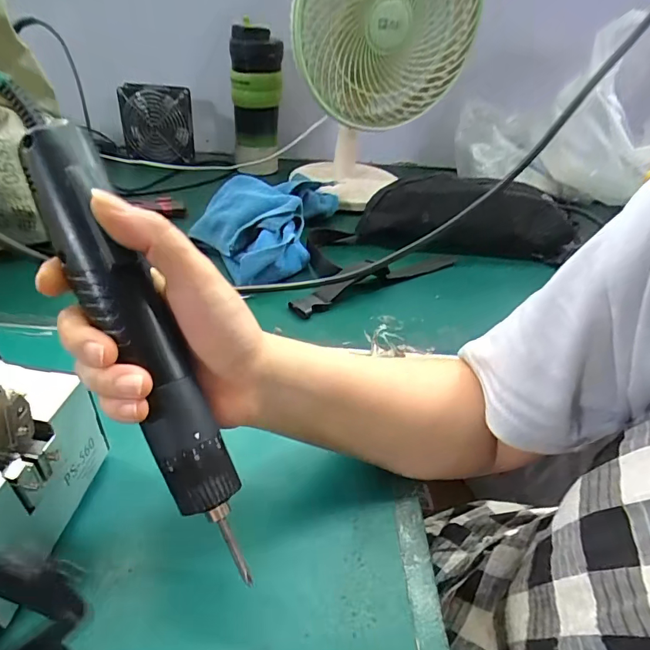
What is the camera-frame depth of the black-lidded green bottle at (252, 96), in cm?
75.1
